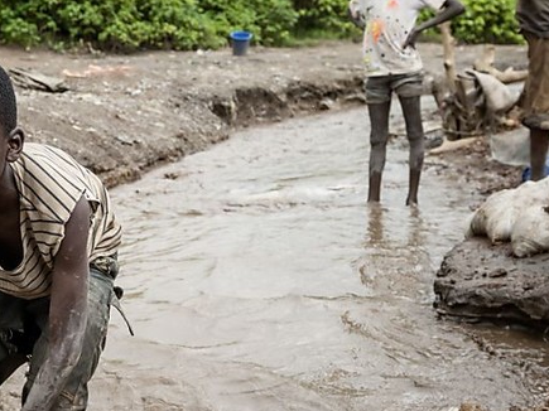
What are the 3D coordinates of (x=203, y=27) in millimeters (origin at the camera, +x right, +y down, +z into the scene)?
(-1004, -2511, 13040)

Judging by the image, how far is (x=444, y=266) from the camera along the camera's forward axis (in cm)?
458

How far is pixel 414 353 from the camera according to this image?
394 centimetres

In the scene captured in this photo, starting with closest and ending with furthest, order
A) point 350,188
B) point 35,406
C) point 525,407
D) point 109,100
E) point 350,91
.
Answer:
point 35,406 → point 525,407 → point 350,188 → point 109,100 → point 350,91

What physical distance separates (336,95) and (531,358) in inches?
313

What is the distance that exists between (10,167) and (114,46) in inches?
402

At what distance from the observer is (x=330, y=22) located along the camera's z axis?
15.3 metres

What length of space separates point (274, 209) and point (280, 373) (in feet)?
9.01

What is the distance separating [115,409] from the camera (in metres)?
3.46

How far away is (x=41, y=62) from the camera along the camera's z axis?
10.8 metres

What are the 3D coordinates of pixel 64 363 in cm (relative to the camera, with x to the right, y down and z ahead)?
(-51, 39, 219)

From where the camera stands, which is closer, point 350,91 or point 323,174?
point 323,174

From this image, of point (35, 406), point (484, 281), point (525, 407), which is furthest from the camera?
point (484, 281)

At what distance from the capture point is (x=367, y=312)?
4.44 metres

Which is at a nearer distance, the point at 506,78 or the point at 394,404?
the point at 394,404

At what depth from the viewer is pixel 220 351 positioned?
13.2 ft

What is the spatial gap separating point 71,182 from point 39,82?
694cm

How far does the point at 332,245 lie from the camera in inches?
217

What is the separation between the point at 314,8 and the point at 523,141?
843 cm

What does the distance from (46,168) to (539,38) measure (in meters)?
3.90

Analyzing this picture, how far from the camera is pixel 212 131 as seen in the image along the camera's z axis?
927 centimetres

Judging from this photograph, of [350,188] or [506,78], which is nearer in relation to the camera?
[350,188]

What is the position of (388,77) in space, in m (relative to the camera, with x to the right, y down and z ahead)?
(0.71, -0.80, 5.89)
